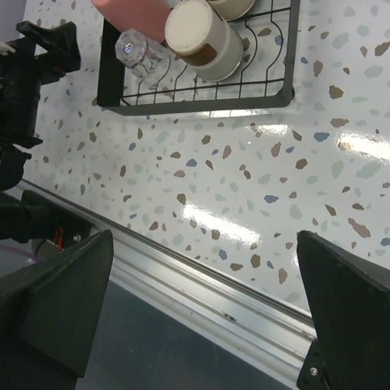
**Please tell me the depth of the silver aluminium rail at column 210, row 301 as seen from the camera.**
46.7 cm

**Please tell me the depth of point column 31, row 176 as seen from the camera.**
68.0 cm

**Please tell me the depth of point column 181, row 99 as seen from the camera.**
50.3 cm

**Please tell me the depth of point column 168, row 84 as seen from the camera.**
51.7 cm

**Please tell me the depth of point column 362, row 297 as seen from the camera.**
8.4 cm

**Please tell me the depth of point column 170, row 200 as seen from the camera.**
50.8 cm

